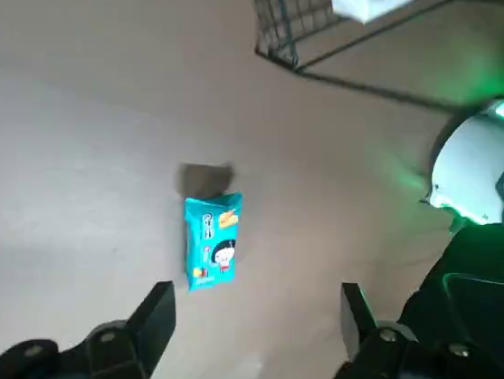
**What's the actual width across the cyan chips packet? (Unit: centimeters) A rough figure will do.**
Approx. 5 centimetres

